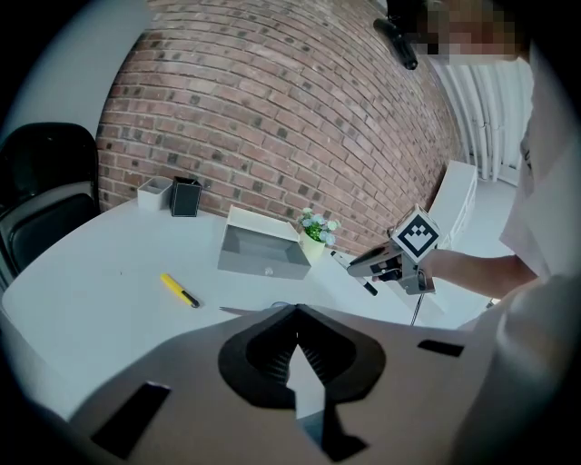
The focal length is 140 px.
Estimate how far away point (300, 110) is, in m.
0.435
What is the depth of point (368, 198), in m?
0.723
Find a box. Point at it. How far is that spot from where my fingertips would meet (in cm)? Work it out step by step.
Where the fingertips would meet: pixel (301, 297), depth ≈ 11.0 cm
Box: pixel (259, 250), depth ≈ 42.6 cm
Forward = object depth − fingertip depth = 42.6 − 11.0 = 31.6 cm
Right of the fingertips ≈ -11.4 cm
Down from the fingertips ≈ -0.4 cm
Distance = √(forward² + right² + down²) = √(31.6² + (-11.4)² + (-0.4)²) = 33.6 cm
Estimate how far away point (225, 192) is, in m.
0.511
